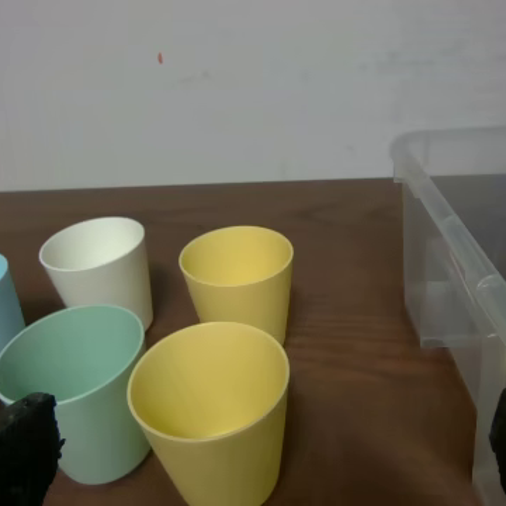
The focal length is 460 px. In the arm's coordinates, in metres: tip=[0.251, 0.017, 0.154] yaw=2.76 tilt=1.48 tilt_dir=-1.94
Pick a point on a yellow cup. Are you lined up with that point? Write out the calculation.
Yellow cup: pixel (208, 381)
Spot straight below the gripper: below the image
Error right in the image ≈ -0.040 m
Error up in the image ≈ 0.124 m
Image right, in the arm's axes = (cos(yaw), sin(yaw)) = (cos(2.76), sin(2.76)) = (-0.928, 0.372)
Image up, in the arm's axes = (-sin(yaw), cos(yaw)) = (-0.372, -0.928)
Move = error right * image right + error up * image up = -0.040 * (-0.928, 0.372) + 0.124 * (-0.372, -0.928) = (-0.009, -0.130) m
Goal = tip + move = (0.251, 0.017) + (-0.009, -0.130) = (0.242, -0.113) m
Length of the move = sqrt((-0.009)^2 + (-0.130)^2) = 0.130 m
Lined up (within 0.02 m)? 0.130 >= 0.02, so no
